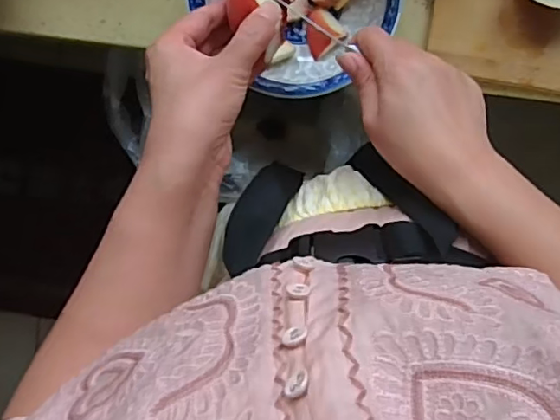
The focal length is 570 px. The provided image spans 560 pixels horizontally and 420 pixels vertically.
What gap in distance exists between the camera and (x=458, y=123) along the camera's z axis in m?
0.345

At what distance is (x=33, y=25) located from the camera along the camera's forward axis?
0.528 metres

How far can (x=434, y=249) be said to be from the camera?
32.8 centimetres

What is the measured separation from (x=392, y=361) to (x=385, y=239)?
14.0 cm

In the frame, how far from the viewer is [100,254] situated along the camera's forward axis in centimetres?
35.7

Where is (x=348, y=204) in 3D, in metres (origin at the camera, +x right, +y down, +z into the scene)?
(0.051, -0.005, 0.407)

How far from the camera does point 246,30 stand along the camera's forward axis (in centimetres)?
35.5

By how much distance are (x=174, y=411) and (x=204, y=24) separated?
268 millimetres

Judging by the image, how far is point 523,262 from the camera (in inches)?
12.57

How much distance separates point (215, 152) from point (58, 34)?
0.256 metres

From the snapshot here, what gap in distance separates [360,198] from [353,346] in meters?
0.207

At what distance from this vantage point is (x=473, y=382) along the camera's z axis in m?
0.189

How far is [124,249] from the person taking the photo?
34.8cm

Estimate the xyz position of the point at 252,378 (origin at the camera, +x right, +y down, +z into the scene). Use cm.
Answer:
(-0.9, 6.1, 22.0)

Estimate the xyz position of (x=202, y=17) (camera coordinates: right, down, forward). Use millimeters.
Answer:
(-52, -134, 397)

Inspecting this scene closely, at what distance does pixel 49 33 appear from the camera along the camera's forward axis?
531 mm
